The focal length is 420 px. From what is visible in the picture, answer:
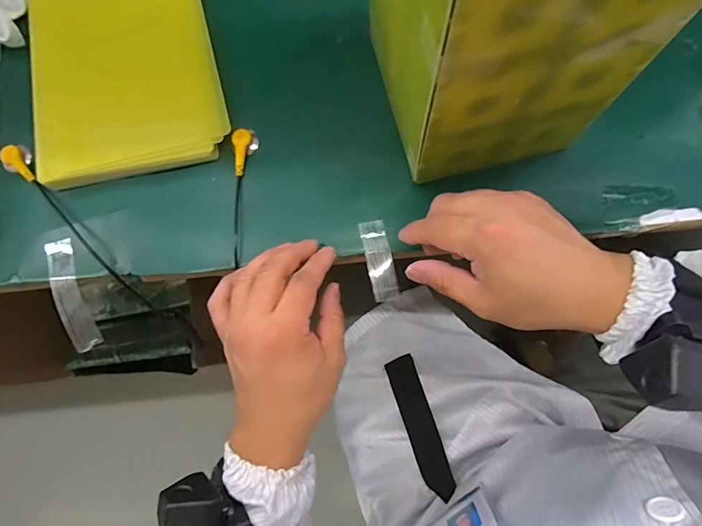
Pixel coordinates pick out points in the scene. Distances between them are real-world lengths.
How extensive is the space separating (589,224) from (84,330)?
424 millimetres

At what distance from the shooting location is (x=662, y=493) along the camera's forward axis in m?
0.26

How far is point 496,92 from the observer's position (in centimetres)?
23.8

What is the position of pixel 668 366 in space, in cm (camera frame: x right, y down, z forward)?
(15.4, 5.0, 19.4)

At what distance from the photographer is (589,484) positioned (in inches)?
11.30

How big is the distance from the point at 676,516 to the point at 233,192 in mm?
380

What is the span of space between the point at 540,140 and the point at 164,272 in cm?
31.5

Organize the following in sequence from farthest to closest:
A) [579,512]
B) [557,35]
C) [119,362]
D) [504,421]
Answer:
[119,362], [504,421], [579,512], [557,35]

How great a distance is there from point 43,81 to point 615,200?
0.49 meters

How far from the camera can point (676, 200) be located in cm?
33.5

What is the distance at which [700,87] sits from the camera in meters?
0.35

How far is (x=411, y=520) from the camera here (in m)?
0.43

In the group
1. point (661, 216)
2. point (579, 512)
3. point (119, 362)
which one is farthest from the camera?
point (119, 362)

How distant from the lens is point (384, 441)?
1.499 ft

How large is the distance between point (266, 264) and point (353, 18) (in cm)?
24.8

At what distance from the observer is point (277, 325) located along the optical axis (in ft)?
0.89

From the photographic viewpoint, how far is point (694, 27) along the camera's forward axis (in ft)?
1.18

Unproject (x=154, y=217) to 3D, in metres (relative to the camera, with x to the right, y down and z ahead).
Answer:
(-0.162, -0.037, 0.361)

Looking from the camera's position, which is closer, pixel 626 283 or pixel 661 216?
pixel 626 283

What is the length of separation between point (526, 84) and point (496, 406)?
337 mm

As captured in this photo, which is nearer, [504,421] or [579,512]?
[579,512]

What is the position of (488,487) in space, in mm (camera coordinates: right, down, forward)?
(110, 179, 329)

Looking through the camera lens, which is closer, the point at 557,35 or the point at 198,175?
the point at 557,35
